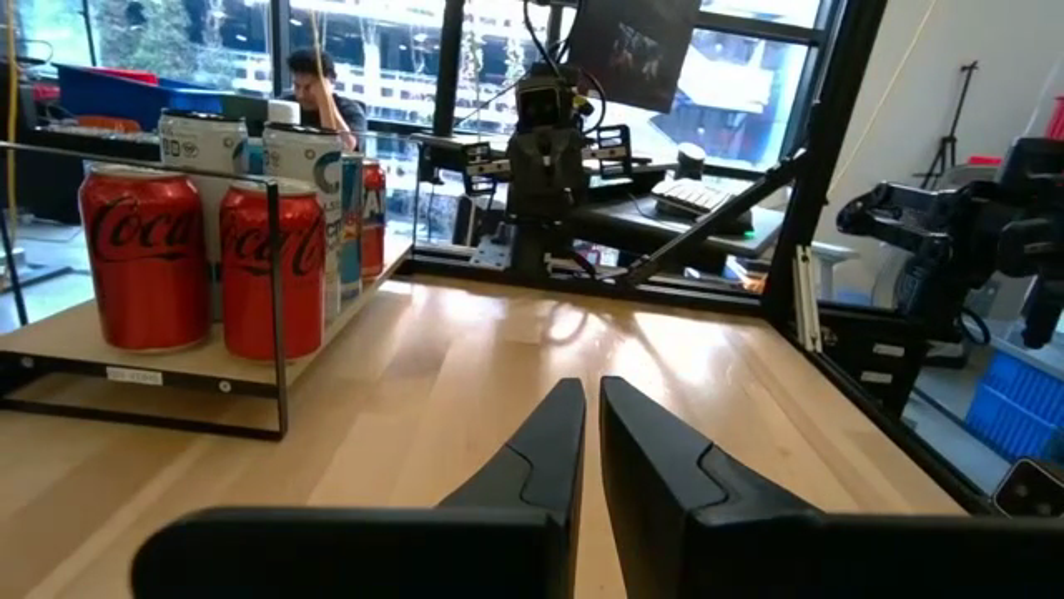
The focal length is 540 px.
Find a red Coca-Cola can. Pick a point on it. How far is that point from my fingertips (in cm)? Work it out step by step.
Where the fingertips would meet: at (586, 399), depth ≈ 11.0 cm
Red Coca-Cola can: at (142, 215), depth ≈ 32.9 cm
Forward = object depth − fingertip depth = 32.9 − 11.0 = 21.9 cm
Right of the fingertips ≈ -25.4 cm
Down from the fingertips ≈ -7.4 cm
Total distance = √(forward² + right² + down²) = √(21.9² + (-25.4)² + (-7.4)²) = 34.3 cm
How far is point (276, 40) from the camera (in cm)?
323.2
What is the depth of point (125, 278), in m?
0.339
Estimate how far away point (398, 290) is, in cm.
67.6
